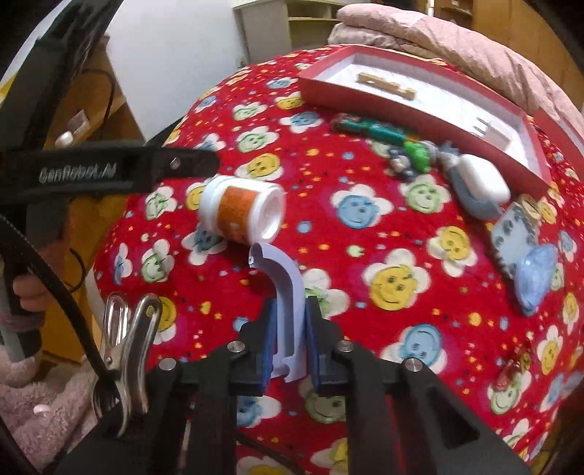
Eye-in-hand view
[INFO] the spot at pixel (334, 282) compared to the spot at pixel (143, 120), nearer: the spot at pixel (334, 282)
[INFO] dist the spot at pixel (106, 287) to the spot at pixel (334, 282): 197 mm
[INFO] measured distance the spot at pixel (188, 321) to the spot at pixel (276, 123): 194 mm
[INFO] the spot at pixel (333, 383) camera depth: 64 mm
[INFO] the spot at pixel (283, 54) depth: 1014 mm
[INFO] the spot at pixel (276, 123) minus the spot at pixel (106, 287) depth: 52 mm
